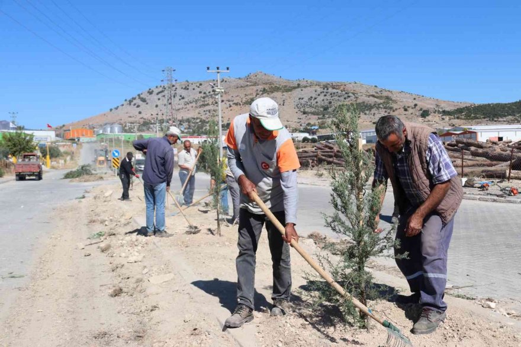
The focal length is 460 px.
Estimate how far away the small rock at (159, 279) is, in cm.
558.2
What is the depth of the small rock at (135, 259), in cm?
679.1
